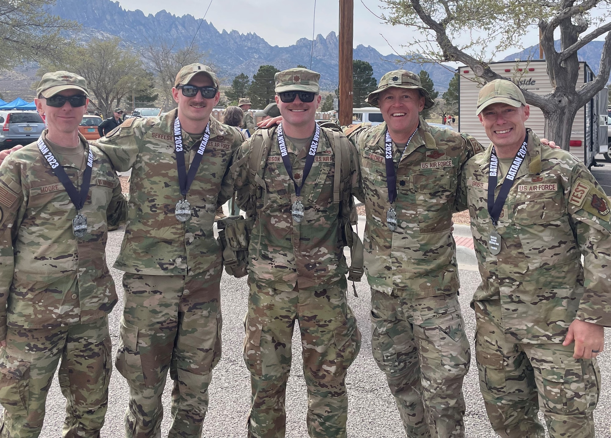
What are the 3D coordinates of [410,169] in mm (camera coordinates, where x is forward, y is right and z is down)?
(3162, 660, -309)

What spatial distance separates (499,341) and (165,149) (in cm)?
237

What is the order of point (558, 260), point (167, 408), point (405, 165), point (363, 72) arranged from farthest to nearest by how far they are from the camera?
point (363, 72) > point (167, 408) > point (405, 165) > point (558, 260)

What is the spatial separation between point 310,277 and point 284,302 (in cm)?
24

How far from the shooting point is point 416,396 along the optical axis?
127 inches

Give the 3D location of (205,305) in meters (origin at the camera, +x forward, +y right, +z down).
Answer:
(3.35, -0.67, 0.58)

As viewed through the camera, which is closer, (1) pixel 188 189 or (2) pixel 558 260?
(2) pixel 558 260

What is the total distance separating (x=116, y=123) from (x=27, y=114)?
18.9 feet

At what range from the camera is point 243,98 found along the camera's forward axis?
11.8 metres

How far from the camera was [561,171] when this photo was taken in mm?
2637

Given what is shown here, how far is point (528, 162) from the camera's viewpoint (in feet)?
8.96

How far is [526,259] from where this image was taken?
8.82 ft

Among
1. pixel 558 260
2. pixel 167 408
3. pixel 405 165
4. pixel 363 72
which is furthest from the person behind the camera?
pixel 363 72

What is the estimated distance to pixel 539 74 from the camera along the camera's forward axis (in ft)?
42.9

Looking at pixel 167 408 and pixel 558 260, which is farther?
pixel 167 408

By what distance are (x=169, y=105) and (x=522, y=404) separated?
7577 centimetres

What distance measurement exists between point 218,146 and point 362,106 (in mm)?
45350

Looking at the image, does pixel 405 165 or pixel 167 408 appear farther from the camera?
pixel 167 408

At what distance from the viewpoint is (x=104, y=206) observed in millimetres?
3143

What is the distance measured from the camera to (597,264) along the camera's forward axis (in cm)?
250

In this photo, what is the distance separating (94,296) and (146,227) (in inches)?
20.7

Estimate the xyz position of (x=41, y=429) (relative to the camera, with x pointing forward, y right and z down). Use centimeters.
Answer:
(322, -170, 135)

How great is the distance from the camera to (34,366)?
289 cm
